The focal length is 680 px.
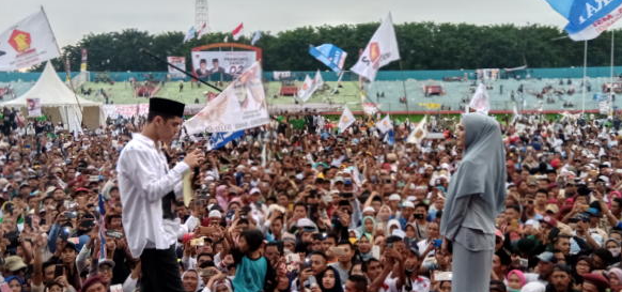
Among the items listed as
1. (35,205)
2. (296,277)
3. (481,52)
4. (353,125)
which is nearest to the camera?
(296,277)

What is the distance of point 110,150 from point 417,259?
1183 cm

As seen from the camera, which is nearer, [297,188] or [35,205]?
[35,205]

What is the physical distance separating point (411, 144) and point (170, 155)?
6.16 meters

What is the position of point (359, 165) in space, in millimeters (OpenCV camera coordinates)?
(988, 390, 13730)

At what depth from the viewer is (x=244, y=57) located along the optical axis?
3354 centimetres

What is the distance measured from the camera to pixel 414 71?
6577cm

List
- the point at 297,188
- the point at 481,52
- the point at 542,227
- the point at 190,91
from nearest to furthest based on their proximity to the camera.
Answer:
the point at 542,227
the point at 297,188
the point at 190,91
the point at 481,52

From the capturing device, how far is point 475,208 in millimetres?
3651

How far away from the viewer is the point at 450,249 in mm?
4003

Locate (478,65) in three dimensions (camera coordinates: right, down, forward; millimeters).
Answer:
(18191, -8718, 73352)

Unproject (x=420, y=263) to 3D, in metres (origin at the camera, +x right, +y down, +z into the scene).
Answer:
(1.02, 1.09, 6.27)

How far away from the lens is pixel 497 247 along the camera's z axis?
6298mm

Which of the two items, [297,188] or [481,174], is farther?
[297,188]

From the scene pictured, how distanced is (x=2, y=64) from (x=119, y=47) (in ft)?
227

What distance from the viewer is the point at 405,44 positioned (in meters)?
74.1

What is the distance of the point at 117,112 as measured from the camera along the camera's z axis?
99.5 feet

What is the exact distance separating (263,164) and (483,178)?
9974mm

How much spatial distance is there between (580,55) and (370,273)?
74.9m

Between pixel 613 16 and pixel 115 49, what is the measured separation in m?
75.4

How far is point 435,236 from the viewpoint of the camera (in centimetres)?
728

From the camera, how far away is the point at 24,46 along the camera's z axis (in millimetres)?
12765

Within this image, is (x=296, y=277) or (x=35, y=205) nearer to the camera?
(x=296, y=277)
